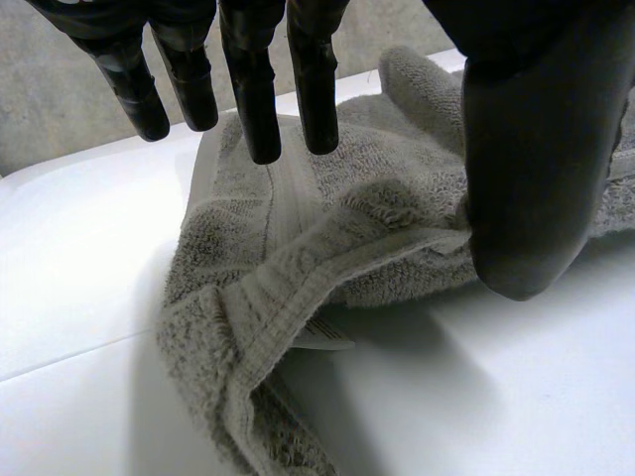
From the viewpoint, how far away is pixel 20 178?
0.551 metres

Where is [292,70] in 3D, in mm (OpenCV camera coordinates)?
(-45, -295, 670)

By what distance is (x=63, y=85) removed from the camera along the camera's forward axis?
576 mm

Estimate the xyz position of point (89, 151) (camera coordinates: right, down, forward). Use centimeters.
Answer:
(-36.2, -14.3, 61.2)

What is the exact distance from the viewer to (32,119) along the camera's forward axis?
582mm

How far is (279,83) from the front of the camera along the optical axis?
672 mm

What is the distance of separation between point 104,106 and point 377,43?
47.4cm

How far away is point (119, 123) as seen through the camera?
622mm

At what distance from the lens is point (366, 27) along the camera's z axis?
680 mm

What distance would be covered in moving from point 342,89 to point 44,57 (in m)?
0.440

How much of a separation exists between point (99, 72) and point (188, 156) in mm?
237

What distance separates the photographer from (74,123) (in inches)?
23.71

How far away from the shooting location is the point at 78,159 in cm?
58.4

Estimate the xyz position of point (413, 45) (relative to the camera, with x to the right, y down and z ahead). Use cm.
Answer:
(17.6, -36.5, 72.0)

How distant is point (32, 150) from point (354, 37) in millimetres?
559

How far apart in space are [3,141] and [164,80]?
0.255m

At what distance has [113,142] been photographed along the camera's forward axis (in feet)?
2.063

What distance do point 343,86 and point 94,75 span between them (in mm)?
385
